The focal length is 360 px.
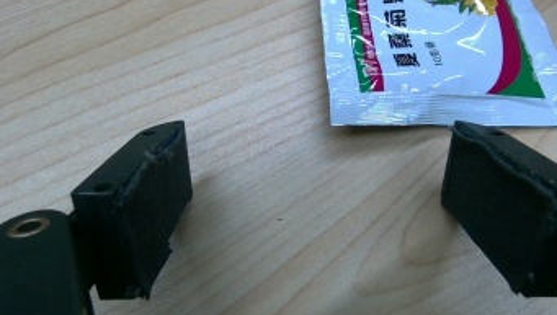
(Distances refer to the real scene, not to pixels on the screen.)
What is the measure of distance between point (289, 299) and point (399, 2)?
0.10m

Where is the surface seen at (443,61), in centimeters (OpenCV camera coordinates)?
(5.2, -3.0, 10.9)

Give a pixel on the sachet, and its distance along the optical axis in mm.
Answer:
[440, 41], 112 mm

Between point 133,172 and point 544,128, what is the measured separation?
0.12 meters

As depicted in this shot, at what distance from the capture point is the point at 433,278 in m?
0.09

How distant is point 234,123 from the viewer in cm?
11.3

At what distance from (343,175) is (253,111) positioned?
0.115ft

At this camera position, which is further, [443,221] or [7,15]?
[7,15]

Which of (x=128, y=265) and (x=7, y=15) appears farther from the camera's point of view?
(x=7, y=15)

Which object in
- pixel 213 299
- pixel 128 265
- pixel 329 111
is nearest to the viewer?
pixel 128 265

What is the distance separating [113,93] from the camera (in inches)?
4.65

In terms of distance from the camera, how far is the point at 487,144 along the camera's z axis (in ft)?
0.25

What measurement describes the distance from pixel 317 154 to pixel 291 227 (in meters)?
0.02

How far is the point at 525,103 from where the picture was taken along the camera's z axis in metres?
0.11

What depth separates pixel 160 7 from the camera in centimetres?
13.4

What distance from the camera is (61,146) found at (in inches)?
4.35

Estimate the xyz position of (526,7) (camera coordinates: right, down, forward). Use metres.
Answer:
(0.090, -0.054, 0.122)

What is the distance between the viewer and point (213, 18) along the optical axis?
5.15 inches
